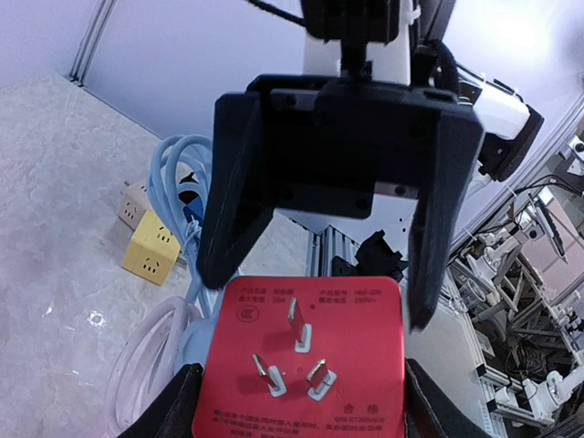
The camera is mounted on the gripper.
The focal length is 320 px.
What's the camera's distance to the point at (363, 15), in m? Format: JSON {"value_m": 0.095}
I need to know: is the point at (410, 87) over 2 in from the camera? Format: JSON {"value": true}
